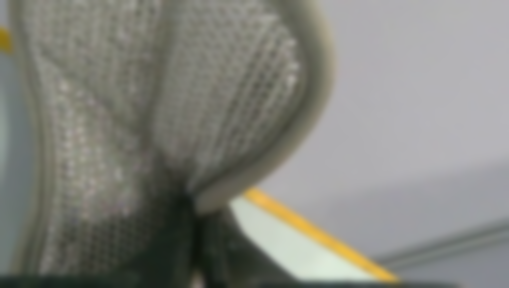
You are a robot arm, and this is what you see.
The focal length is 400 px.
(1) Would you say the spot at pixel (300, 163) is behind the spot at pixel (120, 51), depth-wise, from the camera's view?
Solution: Yes.
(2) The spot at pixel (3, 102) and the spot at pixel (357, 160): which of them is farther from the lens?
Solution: The spot at pixel (357, 160) sits farther back.
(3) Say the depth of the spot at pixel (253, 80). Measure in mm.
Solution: About 106 millimetres from the camera.
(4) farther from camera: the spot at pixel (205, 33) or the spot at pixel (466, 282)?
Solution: Looks like the spot at pixel (466, 282).
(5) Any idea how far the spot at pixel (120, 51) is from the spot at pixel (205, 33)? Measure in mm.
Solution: Somewhere around 25 millimetres.
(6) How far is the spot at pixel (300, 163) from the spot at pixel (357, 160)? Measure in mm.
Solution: Roughly 66 millimetres in a straight line.
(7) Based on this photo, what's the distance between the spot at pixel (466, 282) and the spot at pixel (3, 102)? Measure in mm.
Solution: It comes to 850 millimetres.
